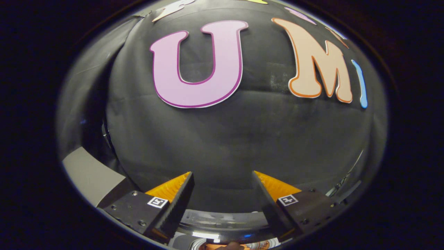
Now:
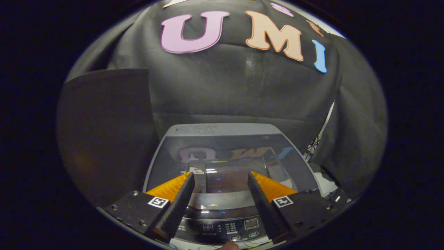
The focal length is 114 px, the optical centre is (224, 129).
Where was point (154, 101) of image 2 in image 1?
hidden
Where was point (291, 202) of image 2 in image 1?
on the gripper
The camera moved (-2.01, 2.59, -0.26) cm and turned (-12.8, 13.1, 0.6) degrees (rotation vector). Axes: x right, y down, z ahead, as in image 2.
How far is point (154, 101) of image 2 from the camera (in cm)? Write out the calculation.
Match in image 1: hidden, so can't triangulate
Estimated depth ≈ 43.6 cm
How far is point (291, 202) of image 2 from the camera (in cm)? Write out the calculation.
Match in image 1: it moves with the camera, so can't triangulate
Estimated depth ≈ 5.8 cm
